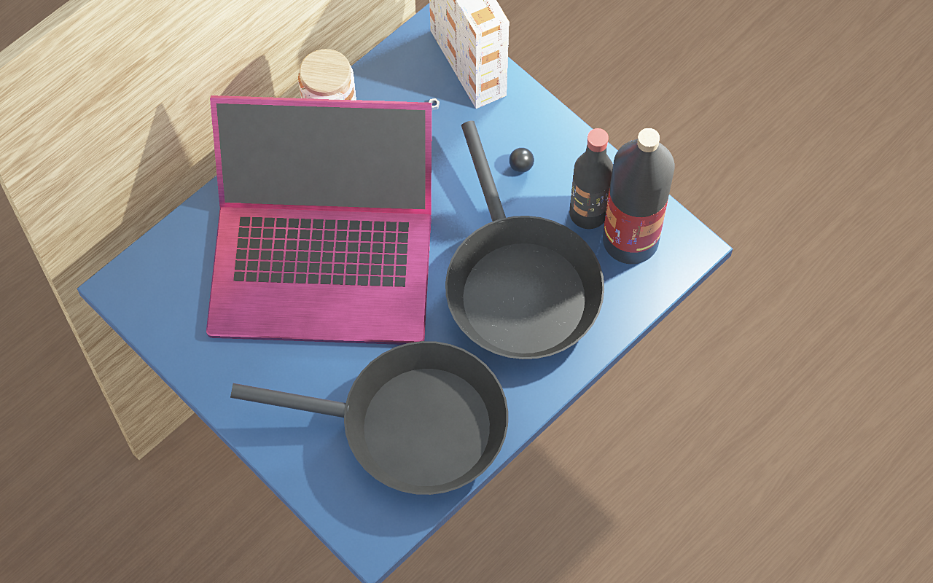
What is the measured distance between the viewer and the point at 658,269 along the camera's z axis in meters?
2.76

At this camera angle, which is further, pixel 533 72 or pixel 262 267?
pixel 533 72

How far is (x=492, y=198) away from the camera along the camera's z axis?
9.043 feet

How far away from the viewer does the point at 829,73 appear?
3950 millimetres

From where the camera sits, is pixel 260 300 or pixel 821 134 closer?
pixel 260 300

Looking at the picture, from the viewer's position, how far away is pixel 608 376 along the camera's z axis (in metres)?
3.64

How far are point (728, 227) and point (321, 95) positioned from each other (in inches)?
51.56

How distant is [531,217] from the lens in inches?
108.23

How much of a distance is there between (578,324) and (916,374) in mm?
1195

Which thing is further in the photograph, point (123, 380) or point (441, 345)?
point (123, 380)

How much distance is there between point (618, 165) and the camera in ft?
8.40

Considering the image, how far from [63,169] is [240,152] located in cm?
26.8

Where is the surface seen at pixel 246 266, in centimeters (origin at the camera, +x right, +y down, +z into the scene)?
(-33.8, -3.9, 275.1)

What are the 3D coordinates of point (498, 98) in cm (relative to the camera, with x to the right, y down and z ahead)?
(5.1, -31.2, 288.8)

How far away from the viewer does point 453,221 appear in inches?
110.13

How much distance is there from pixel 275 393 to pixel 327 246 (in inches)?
10.94

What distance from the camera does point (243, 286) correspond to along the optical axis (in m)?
2.74

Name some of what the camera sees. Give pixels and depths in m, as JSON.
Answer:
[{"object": "laptop", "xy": [321, 220], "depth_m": 2.784}, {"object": "ball", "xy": [521, 159], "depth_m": 2.801}]
